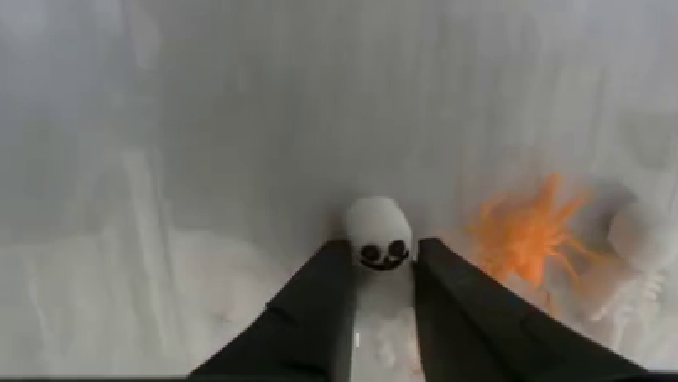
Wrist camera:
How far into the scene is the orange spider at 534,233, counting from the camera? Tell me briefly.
The depth of the orange spider at 534,233 is 113 mm.
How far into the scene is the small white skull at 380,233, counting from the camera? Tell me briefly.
The depth of the small white skull at 380,233 is 100 mm.
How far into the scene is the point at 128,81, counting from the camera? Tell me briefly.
The depth of the point at 128,81 is 90 mm.
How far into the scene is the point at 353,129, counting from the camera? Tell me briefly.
The depth of the point at 353,129 is 99 mm.
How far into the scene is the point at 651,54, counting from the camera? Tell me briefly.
The depth of the point at 651,54 is 102 mm.
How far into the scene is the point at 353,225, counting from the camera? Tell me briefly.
The depth of the point at 353,225 is 104 mm.
